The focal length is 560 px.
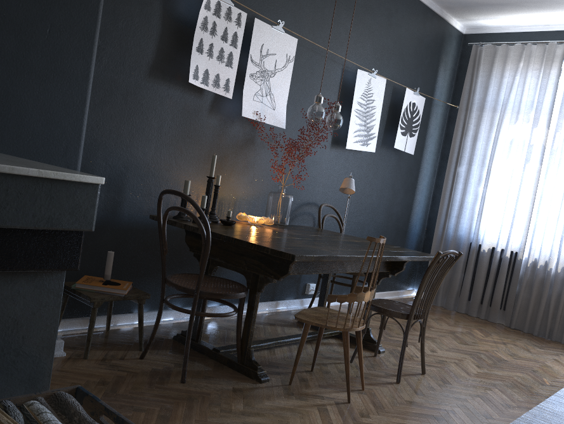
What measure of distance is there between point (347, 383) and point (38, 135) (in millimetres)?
1908

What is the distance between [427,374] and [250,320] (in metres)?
1.31

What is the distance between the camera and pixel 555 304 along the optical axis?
5.28m

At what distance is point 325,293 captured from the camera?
4.16 meters

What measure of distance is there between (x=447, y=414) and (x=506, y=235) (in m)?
3.18

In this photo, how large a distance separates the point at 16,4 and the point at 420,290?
8.23 ft

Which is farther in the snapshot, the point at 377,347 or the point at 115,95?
the point at 377,347

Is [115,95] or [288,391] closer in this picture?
[288,391]

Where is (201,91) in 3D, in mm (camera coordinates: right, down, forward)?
(-516, -770, 3619)

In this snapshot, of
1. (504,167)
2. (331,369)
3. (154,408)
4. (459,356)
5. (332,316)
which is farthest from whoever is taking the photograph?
(504,167)

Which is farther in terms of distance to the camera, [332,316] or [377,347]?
[377,347]

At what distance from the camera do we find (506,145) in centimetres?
567

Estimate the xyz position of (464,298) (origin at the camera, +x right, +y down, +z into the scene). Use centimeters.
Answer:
(189, 90, 584)

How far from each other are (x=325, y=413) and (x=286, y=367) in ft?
1.93

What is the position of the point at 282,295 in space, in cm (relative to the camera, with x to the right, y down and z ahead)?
(0, 68, 460)

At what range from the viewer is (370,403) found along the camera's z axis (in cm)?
288

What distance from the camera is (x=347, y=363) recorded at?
284 centimetres

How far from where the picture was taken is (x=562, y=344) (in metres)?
5.15

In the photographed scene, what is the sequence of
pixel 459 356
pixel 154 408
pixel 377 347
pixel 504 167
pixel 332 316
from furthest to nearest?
pixel 504 167 → pixel 459 356 → pixel 377 347 → pixel 332 316 → pixel 154 408

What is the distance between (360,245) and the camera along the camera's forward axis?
3.64 meters

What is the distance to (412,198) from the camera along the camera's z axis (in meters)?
6.01

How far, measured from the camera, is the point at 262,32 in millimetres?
3810

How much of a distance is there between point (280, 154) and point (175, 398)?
2237mm
